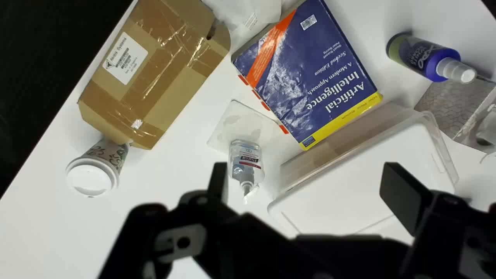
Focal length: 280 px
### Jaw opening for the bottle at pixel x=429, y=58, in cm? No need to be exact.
It's about 5 cm across.

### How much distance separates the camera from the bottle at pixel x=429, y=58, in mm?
I'd estimate 424 mm.

